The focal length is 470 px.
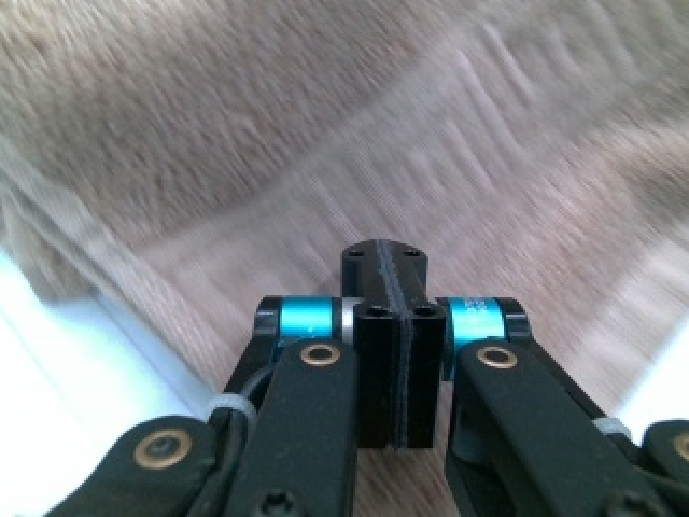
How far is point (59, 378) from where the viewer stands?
4.44 inches

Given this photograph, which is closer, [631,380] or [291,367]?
[291,367]

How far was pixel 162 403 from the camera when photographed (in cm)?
10.6

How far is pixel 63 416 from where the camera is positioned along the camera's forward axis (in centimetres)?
10.8

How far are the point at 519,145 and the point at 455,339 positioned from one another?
3.17 inches

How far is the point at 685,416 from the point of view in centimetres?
10.6

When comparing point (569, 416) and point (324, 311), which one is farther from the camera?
point (324, 311)

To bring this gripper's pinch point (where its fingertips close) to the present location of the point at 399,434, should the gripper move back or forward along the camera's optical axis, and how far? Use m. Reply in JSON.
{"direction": "back", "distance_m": 0.030}

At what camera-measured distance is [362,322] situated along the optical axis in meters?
0.079

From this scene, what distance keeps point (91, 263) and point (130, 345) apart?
0.087 feet

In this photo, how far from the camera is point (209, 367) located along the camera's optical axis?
0.091 meters

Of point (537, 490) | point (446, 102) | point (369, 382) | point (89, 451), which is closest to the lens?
point (537, 490)

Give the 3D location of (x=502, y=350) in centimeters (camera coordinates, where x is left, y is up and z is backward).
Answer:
(-2.5, -1.4, -7.4)

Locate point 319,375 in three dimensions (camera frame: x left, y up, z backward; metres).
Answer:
(0.004, -0.017, -0.067)

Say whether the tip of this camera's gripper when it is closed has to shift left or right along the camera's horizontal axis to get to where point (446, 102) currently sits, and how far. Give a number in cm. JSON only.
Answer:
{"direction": "right", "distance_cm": 2.2}

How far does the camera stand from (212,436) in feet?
0.195

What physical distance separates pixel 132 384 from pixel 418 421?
0.232 ft

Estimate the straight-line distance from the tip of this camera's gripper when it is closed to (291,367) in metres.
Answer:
0.048

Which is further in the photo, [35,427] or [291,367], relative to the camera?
[35,427]

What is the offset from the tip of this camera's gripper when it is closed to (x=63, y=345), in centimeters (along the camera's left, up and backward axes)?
(7.8, -1.5, -0.3)

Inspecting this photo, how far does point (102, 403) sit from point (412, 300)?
3.13 inches

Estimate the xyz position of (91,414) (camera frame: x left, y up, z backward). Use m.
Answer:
(0.060, -0.037, -0.109)

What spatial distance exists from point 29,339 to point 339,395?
0.097 metres

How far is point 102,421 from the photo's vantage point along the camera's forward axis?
4.25 inches

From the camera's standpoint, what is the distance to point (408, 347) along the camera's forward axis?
7.9cm

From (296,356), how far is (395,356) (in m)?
0.019

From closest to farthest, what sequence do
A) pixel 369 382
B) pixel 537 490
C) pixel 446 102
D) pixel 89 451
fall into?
pixel 537 490 < pixel 369 382 < pixel 89 451 < pixel 446 102
